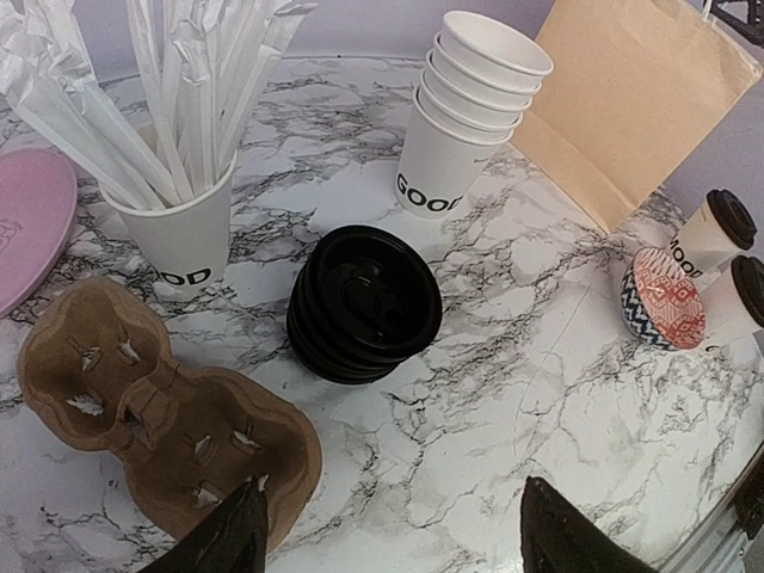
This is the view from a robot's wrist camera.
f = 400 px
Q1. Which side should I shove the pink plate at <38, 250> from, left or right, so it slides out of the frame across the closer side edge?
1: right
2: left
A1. 1

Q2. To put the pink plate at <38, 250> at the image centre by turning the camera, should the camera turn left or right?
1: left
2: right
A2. 1

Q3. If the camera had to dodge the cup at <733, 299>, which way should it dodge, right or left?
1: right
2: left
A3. 2

